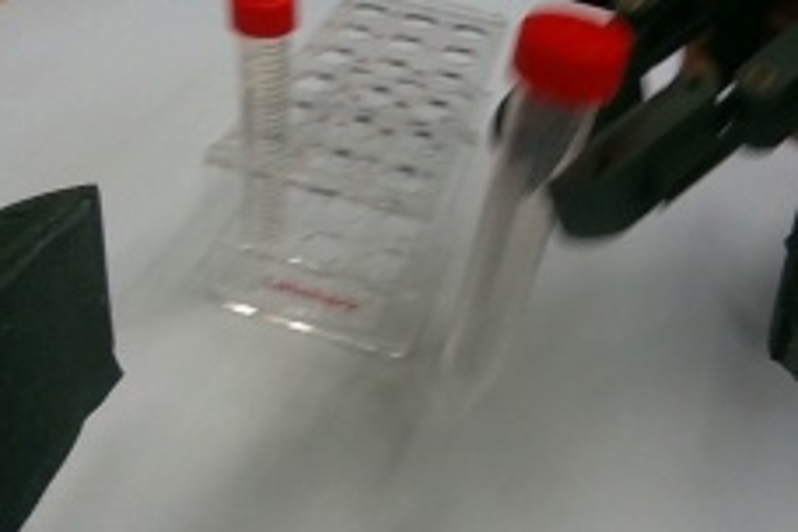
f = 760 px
Does the red cap at column 575, row 43 have a width larger than 0.01 m? Write 1 for yes and 0 for no. Answer: 1
